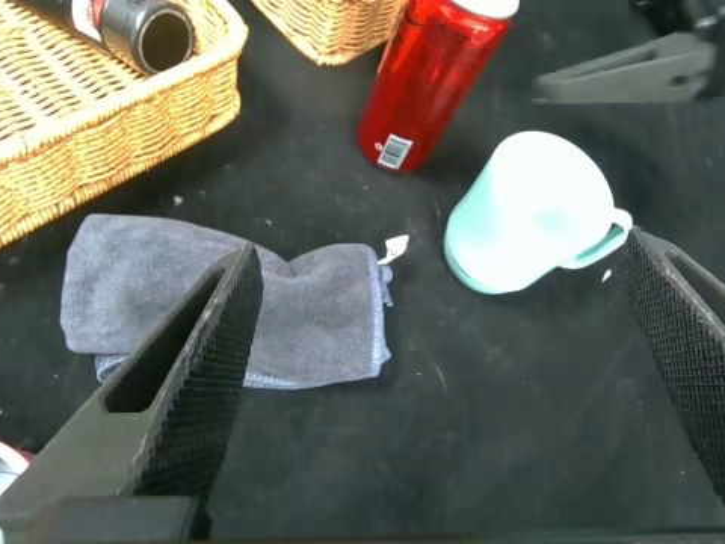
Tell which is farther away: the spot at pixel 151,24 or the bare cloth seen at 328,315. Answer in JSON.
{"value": "spot at pixel 151,24"}
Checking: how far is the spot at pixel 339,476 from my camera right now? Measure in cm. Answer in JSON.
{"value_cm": 27.3}
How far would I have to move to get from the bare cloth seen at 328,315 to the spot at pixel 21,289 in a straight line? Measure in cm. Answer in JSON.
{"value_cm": 16.4}
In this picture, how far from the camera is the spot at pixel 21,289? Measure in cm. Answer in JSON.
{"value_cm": 27.2}
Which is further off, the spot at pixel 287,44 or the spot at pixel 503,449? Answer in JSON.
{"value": "spot at pixel 287,44"}
